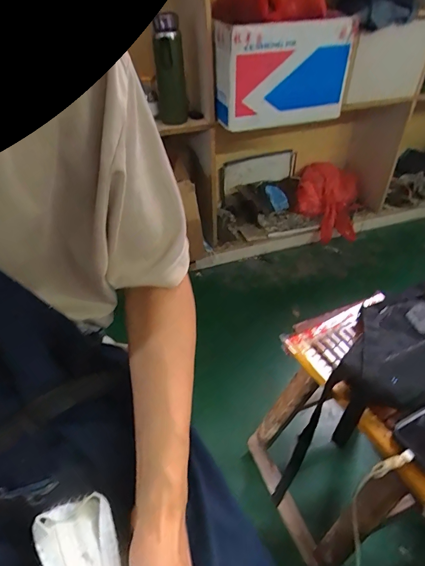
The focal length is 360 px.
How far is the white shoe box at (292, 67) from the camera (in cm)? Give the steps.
Opposite edges: (215, 74), (347, 74)
Physical size: about 37.7 cm
Size in pixels = 347 - 215 = 132 px
Depth = focal length * physical size / size in pixels = 360 * 37.7 / 132 = 102.8 cm
